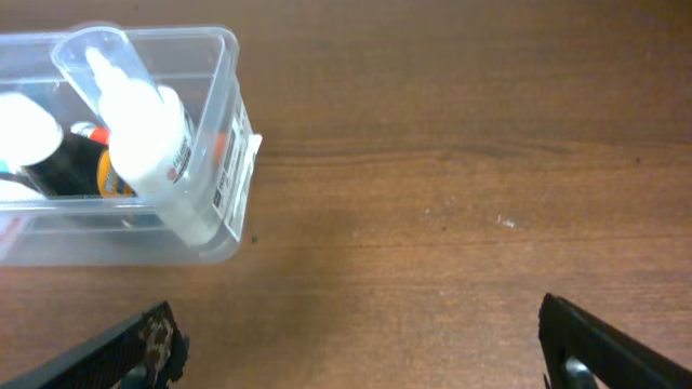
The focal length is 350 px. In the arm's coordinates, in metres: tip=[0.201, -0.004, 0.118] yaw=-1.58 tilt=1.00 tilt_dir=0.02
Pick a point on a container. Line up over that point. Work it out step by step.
Container: at (80, 230)
Going straight down, the gripper lands at: (353, 371)
Error right in the image ≈ -0.158 m
Error up in the image ≈ 0.069 m
Image right, in the arm's axes = (cos(yaw), sin(yaw)) = (cos(-1.58), sin(-1.58)) = (-0.009, -1.000)
Image up, in the arm's axes = (-sin(yaw), cos(yaw)) = (1.000, -0.009)
Move = error right × image right + error up × image up = -0.158 × (-0.009, -1.000) + 0.069 × (1.000, -0.009) = (0.070, 0.157) m
New position = tip + move = (0.201, -0.004) + (0.070, 0.157) = (0.271, 0.153) m
Distance to move = √(0.070² + 0.157²) = 0.172 m
Lined up to begin with (within 0.02 m)? 0.172 ≥ 0.02, so no
